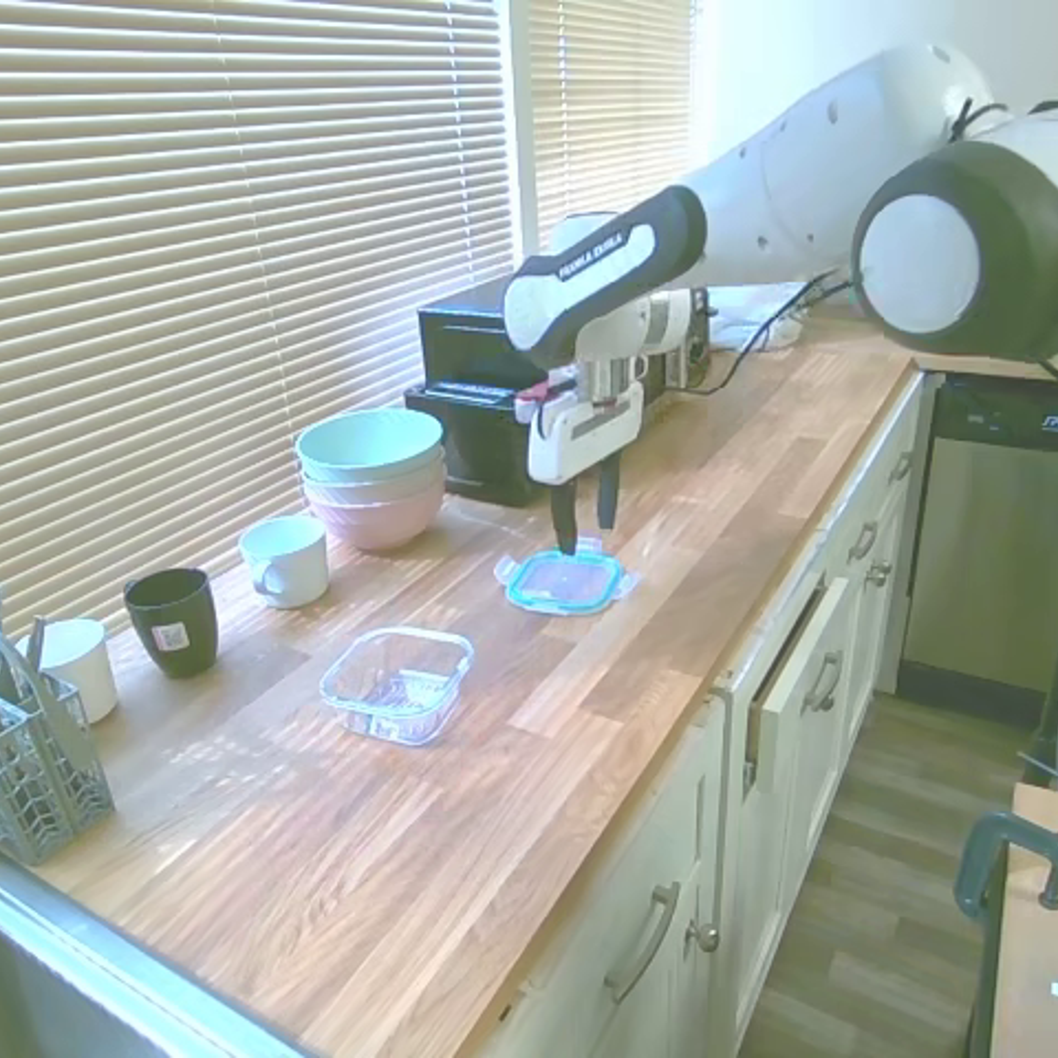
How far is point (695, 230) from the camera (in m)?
0.588
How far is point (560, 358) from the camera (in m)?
0.748
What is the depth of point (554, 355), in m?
0.743
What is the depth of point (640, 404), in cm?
98.7
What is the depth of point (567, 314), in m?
0.701
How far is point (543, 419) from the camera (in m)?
0.847
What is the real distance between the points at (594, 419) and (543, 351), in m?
0.181
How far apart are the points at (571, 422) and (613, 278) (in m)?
0.232
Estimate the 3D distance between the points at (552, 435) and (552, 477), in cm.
4.2
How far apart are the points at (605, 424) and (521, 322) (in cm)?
21.5
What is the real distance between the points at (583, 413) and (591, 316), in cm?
20.3
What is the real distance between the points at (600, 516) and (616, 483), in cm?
4.5
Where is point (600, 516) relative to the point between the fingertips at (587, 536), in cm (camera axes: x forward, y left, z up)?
3.0, -1.7, 2.3
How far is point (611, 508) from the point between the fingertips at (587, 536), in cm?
4.7
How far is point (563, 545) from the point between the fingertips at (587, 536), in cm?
4.8
